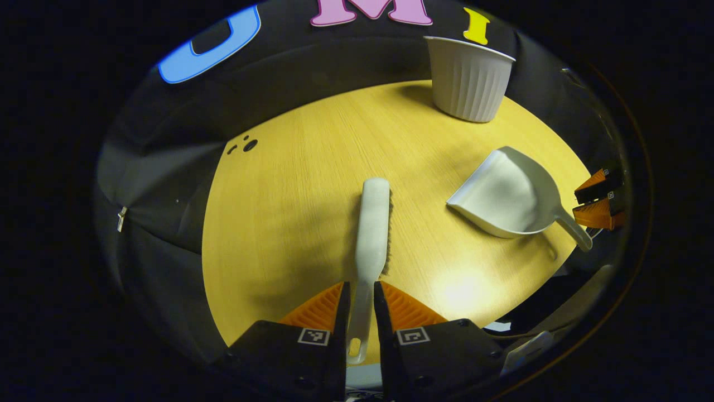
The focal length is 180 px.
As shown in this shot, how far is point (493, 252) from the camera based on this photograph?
183 millimetres

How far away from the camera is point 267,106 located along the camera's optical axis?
397 mm

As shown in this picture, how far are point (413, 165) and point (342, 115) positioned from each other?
9.14 inches

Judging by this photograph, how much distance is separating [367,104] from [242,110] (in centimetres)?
35.0

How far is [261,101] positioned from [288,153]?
0.237m

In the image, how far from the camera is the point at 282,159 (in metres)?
0.338

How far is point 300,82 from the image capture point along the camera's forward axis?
1.161 ft

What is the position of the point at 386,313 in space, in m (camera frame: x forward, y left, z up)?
(0.091, -0.019, -0.079)

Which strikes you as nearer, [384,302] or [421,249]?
[384,302]

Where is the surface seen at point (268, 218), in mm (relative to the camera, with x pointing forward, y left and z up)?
(277, 149, -29)

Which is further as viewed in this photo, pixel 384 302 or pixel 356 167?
pixel 356 167

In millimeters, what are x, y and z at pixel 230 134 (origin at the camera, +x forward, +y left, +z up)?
(429, 404, 251)

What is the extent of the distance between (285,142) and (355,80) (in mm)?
289

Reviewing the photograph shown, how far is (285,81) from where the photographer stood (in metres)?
0.334

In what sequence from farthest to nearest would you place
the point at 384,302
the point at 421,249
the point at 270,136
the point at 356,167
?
the point at 270,136 > the point at 356,167 > the point at 421,249 > the point at 384,302

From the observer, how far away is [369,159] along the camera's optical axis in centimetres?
29.2

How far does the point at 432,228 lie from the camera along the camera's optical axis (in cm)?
21.9

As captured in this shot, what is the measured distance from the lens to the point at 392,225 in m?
0.233

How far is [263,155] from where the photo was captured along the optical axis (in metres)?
0.364

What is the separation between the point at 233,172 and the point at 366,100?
0.398 metres

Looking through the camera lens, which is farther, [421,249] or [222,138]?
[222,138]

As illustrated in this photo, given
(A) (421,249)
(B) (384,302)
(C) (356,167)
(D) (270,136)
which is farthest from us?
(D) (270,136)

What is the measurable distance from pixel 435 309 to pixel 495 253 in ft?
0.381
